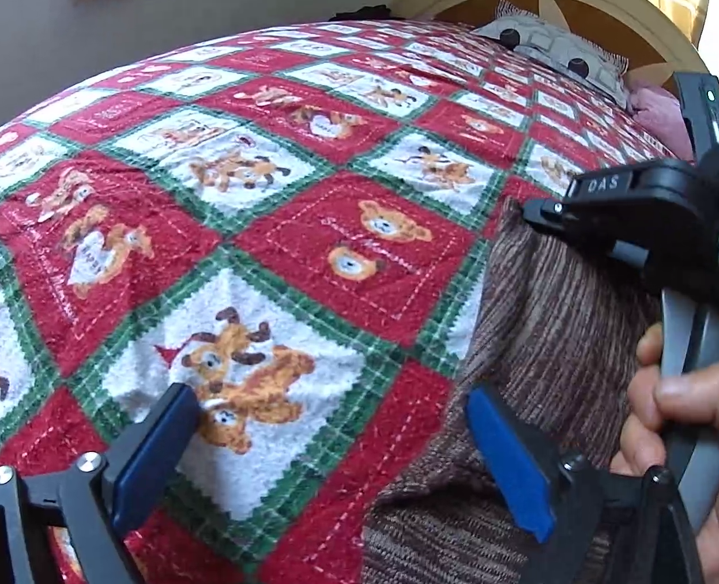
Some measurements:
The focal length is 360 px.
Q1. Depth to the point at <583, 188>, please.
[A] 15.7 cm [B] 7.4 cm [C] 10.8 cm [D] 22.8 cm
A1. A

Q2. does the camera sit more than 7.5 cm from the point at <440, 317>
[A] Yes [B] No
A2. A

Q3. What's the range from the camera to the point at <190, 243>?
[A] 14.4 cm [B] 7.4 cm [C] 3.8 cm
A3. A

Q4. Let me know the depth of the point at <94, 372>.
[A] 41.5 cm [B] 9.8 cm [C] 20.1 cm
A4. B

Q5. please estimate depth for the point at <133, 51>
[A] 82.0 cm [B] 128.5 cm
A5. A

Q6. I want to know how far the point at <307, 282> is from the camera.
[A] 26.6 cm [B] 14.4 cm
A6. B

Q7. does the point at <320, 93> exceed 10 cm in distance from the camera
[A] Yes [B] No
A7. A

